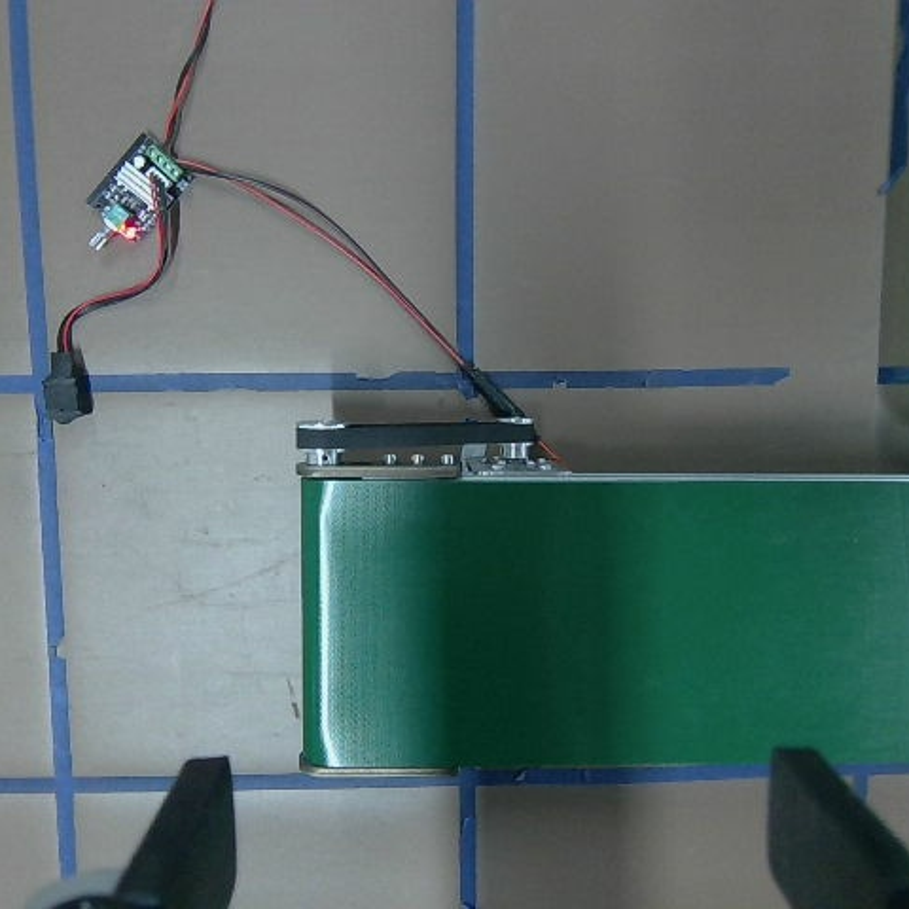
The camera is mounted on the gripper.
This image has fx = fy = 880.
Which way and how far, horizontally and vertically, to line the fingers up with the black connector at pixel <69, 389> in centimeters? Answer in a sentence.

Slide 20.9 centimetres to the left and 5.9 centimetres up.

Still short of the black connector at pixel <69, 389> after the jaws advance 70 centimetres straight ahead?

no

